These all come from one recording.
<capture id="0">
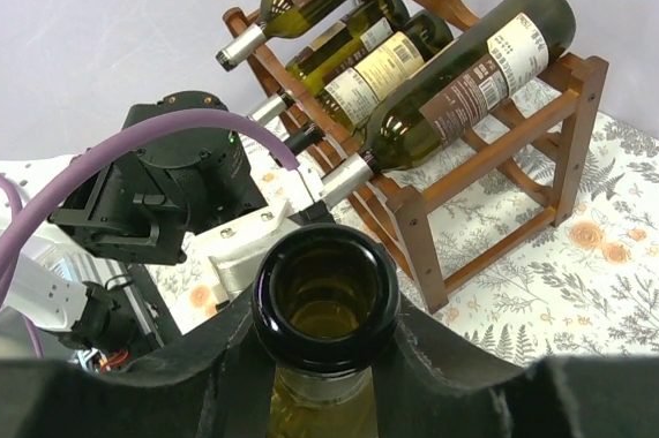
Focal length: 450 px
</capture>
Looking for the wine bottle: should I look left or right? Right
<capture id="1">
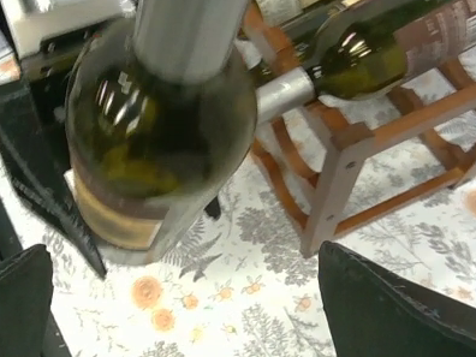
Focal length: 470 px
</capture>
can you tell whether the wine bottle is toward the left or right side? Left
